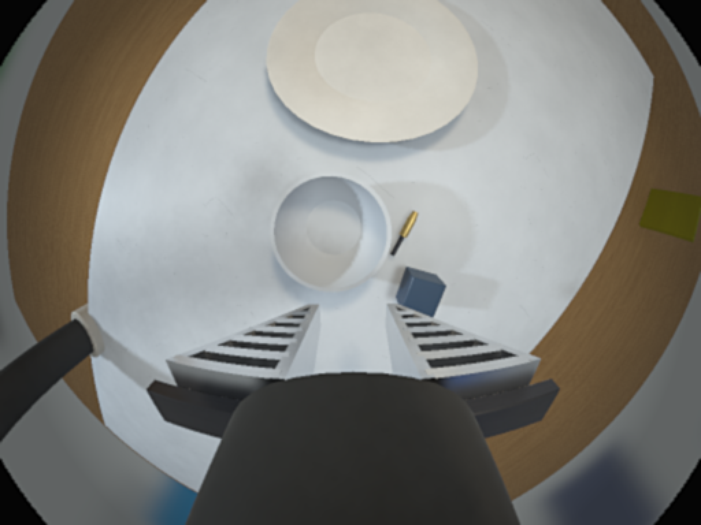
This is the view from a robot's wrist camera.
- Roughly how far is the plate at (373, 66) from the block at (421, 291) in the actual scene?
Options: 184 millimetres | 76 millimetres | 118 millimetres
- 184 millimetres
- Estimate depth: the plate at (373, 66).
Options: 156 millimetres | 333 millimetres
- 156 millimetres
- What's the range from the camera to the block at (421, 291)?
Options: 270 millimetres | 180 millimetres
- 180 millimetres
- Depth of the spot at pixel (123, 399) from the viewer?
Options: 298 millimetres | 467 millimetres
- 298 millimetres
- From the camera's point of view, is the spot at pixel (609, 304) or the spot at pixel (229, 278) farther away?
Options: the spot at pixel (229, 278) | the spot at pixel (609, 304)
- the spot at pixel (609, 304)
